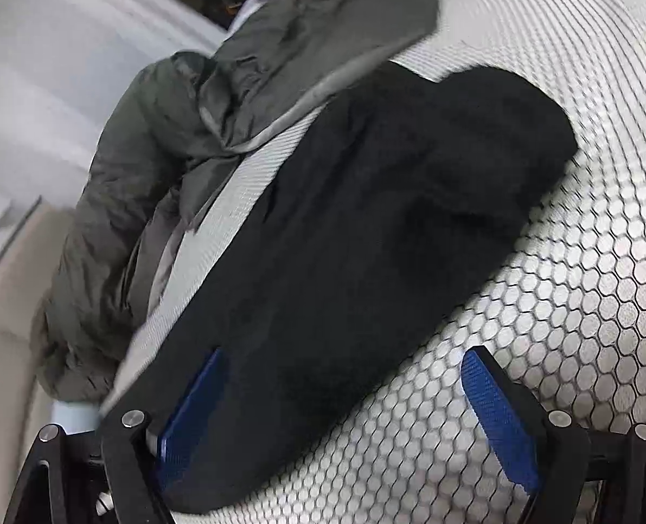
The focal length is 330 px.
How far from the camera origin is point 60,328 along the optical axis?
2.459 feet

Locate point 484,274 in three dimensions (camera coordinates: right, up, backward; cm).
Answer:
(8.2, -0.6, -15.6)

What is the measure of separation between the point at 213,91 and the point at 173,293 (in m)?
0.47

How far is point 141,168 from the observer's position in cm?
77.7

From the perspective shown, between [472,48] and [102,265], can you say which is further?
[102,265]

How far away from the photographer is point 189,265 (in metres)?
0.66

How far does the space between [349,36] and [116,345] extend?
3.151 feet

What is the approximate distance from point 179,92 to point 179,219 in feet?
1.06

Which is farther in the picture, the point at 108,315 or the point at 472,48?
the point at 108,315

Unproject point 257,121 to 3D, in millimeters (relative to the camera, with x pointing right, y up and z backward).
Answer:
(-130, 275, -609)

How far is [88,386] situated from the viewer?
32.10 inches

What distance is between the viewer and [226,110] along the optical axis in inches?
27.05

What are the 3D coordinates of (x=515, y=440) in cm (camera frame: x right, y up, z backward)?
(4.8, -4.6, -6.5)

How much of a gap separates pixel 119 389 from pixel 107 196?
539mm

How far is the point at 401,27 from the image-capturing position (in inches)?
14.71

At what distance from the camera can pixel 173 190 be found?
2.664ft

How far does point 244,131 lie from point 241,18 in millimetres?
683

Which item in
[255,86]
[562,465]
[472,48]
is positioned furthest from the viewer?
[255,86]

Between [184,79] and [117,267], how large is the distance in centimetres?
51.4

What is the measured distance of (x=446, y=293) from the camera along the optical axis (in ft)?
0.53

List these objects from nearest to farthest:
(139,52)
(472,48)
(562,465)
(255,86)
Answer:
(562,465)
(472,48)
(255,86)
(139,52)

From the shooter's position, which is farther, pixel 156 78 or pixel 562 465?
pixel 156 78

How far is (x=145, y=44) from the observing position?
4.523 ft
